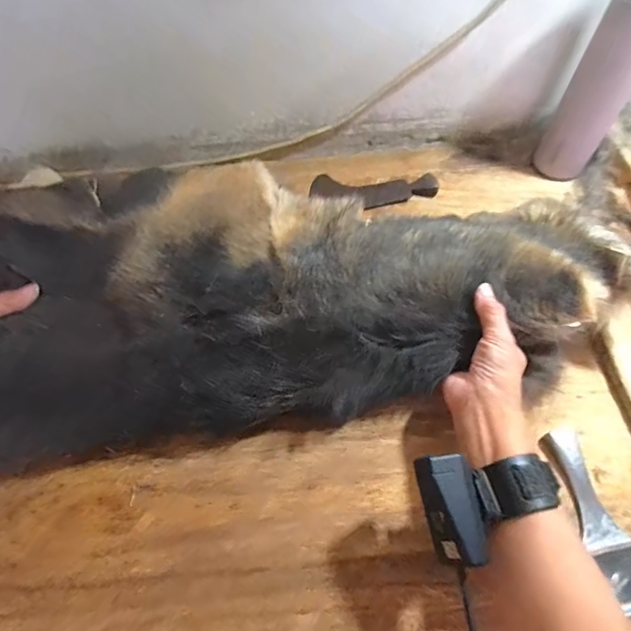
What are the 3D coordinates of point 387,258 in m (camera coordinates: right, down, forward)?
(0.070, -0.053, 0.400)

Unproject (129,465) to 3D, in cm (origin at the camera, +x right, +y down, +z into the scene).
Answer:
(-16.4, 13.4, 36.0)

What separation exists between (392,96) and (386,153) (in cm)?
7.8

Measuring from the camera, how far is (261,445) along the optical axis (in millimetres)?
368

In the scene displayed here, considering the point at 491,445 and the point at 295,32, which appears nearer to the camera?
the point at 491,445

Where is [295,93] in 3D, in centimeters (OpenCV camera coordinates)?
(-2.2, -26.5, 51.4)

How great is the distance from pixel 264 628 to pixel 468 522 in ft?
0.569

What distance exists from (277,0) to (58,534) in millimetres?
538

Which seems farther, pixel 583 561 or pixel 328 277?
pixel 328 277

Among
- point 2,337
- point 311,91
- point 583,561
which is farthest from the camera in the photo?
point 311,91

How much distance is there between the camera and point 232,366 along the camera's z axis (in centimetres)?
34.4

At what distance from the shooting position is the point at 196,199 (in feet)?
1.490

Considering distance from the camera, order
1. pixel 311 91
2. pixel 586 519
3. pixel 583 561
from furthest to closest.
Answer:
1. pixel 311 91
2. pixel 586 519
3. pixel 583 561

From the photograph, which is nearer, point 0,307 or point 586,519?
point 586,519

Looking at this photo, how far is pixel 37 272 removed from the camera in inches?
15.96

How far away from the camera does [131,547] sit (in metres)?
0.322

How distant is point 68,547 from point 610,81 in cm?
68.1

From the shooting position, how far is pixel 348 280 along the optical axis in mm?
388

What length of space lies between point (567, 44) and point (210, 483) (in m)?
0.607

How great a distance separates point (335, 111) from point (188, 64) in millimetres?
176

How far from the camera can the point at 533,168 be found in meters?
0.544

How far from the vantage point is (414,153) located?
1.903ft

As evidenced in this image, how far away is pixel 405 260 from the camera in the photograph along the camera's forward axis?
393 mm
